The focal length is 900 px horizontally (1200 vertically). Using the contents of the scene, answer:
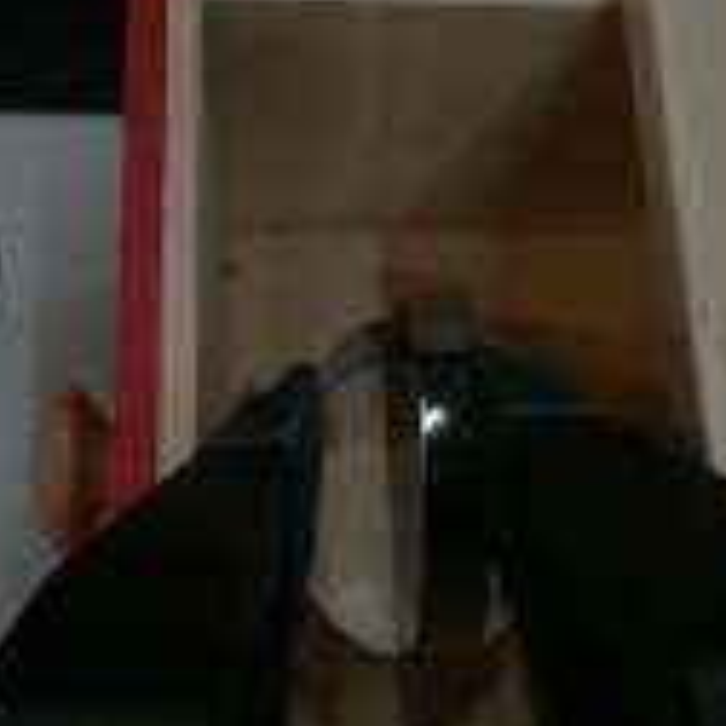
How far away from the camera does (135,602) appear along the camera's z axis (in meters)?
0.082

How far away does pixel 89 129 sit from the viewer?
26.6 centimetres

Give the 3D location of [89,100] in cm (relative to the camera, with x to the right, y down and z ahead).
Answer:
(-8.3, -6.0, 26.9)

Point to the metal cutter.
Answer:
(411, 544)

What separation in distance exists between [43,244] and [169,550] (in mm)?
186

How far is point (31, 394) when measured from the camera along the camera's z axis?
0.248 metres

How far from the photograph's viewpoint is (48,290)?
255 mm

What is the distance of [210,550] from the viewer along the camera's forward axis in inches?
3.58

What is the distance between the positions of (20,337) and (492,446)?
169mm

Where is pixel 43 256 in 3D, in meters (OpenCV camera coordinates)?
(-0.092, -0.023, 0.256)

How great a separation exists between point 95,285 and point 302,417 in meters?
0.150

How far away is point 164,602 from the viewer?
0.083 meters

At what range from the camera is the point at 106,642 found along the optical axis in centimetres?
7.7

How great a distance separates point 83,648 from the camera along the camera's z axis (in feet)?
0.251
